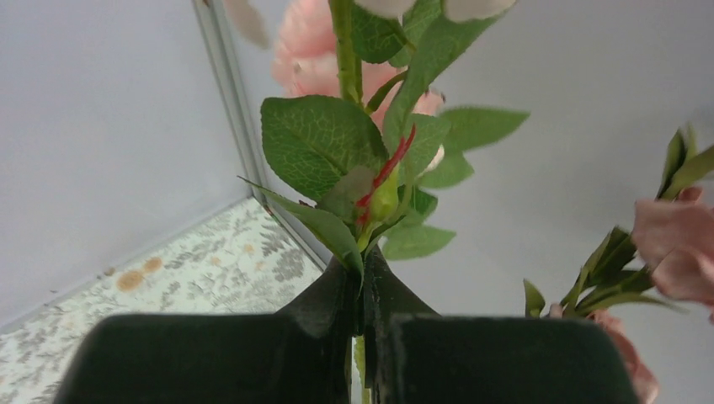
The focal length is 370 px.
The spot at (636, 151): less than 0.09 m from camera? nope
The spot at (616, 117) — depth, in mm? 181 mm from the camera.
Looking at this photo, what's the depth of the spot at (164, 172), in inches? That's 23.0 in.
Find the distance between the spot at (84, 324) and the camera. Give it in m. It's about 0.545 m away.
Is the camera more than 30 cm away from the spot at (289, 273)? yep
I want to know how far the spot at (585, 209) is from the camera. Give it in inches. Approximately 8.6 in.
